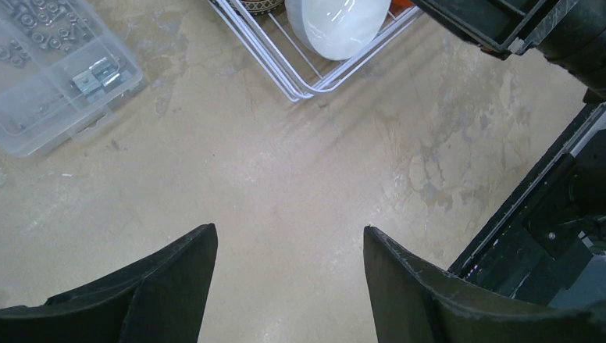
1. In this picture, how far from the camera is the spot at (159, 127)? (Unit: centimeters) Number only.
35.7
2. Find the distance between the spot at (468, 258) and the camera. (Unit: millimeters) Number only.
425
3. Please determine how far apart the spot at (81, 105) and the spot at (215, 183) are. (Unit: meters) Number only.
0.144
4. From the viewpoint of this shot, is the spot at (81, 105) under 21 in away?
yes
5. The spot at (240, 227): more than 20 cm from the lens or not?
yes
